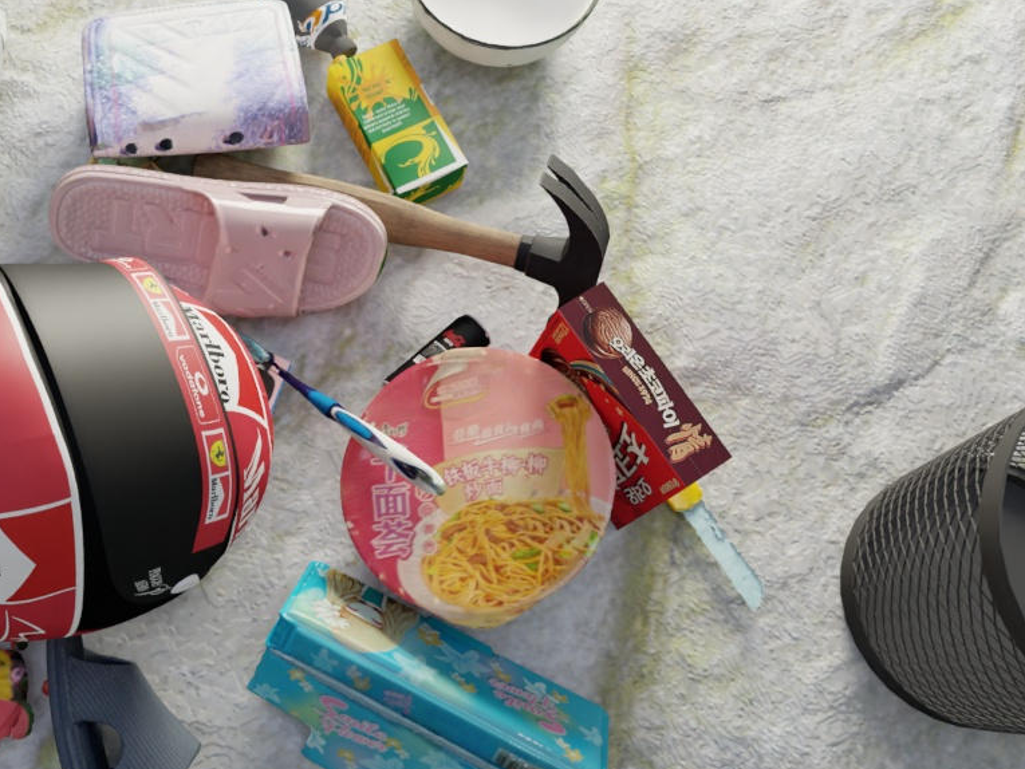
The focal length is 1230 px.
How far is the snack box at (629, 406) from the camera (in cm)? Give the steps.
Opposite edges: (554, 312), (675, 494)
Actual size ≈ 14.5 cm
Size in pixels = sqrt((675 - 554)^2 + (494 - 312)^2) = 219 px
Depth = focal length * actual size / size in pixels = 1230 * 14.5 / 219 = 81.4 cm
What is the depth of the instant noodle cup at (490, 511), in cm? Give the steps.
Opposite edges: (478, 348), (478, 627)
Actual size ≈ 18.7 cm
Size in pixels = 627 - 348 = 279 px
Depth = focal length * actual size / size in pixels = 1230 * 18.7 / 279 = 82.4 cm
